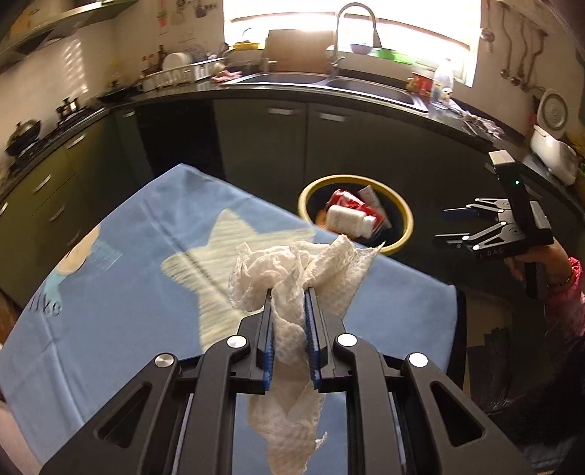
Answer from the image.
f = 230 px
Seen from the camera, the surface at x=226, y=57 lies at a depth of 1046 millimeters.
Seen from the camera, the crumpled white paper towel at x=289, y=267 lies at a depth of 125 millimeters.
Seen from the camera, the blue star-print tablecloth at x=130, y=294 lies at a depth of 250 millimeters.
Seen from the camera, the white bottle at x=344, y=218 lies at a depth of 401 millimeters.
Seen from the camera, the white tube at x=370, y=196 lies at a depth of 491 millimeters.
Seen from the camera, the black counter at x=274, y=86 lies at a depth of 708 millimeters.
